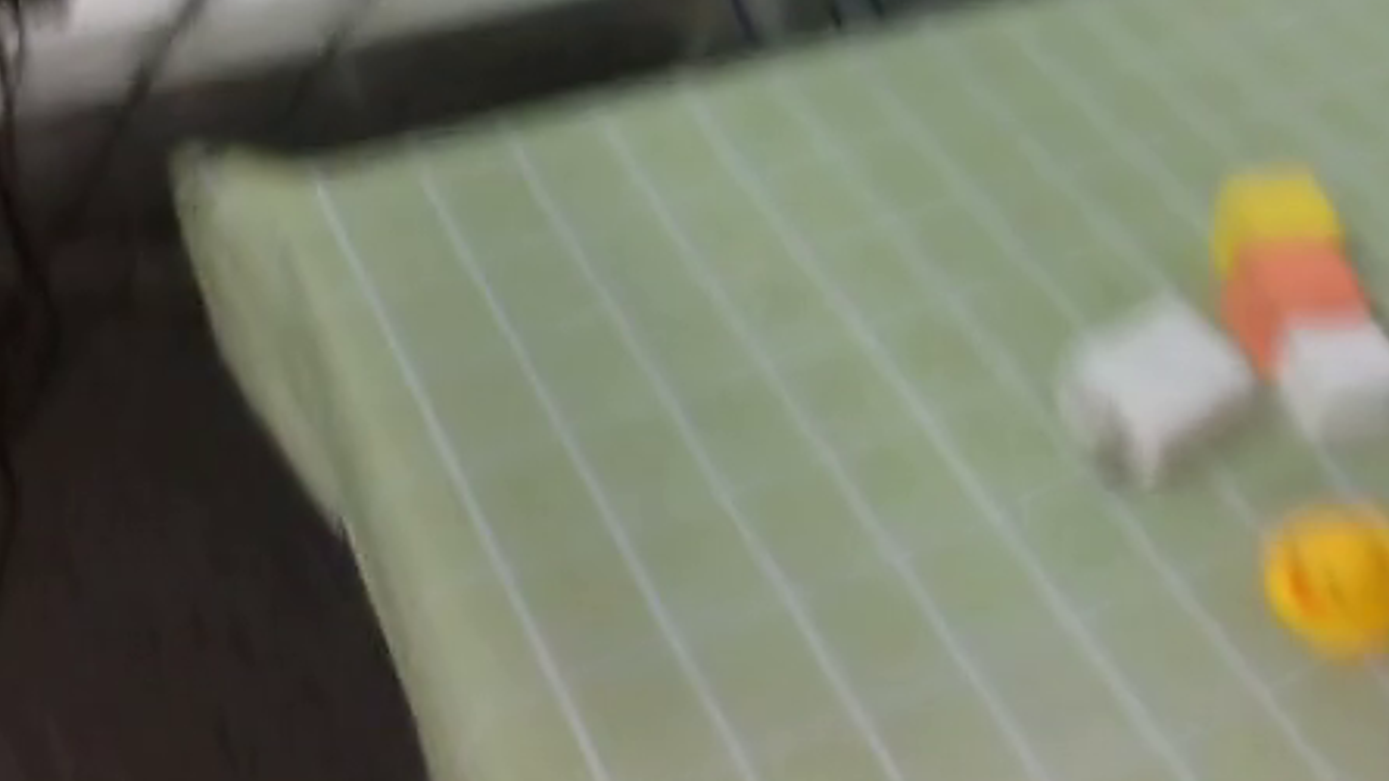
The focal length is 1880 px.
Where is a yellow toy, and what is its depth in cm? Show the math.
Pixel: (1337, 564)
Endpoints: (1339, 508), (1339, 658)
Apparent size = 658 - 508 = 150 px
Actual size ≈ 4.7 cm
Distance from the camera = focal length · actual size / apparent size = 1880 · 4.7 / 150 = 58.9 cm
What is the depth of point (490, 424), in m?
0.654
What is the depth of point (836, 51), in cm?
80.5
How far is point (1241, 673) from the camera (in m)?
0.589
